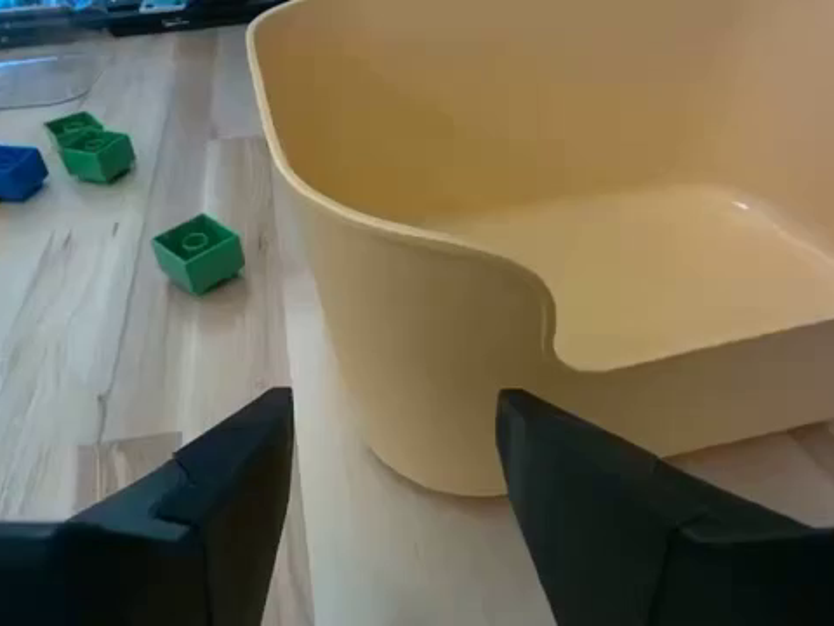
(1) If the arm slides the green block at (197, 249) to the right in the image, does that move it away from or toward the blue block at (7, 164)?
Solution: away from
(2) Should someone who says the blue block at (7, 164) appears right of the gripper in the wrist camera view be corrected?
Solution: yes
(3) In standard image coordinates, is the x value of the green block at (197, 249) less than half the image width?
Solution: yes
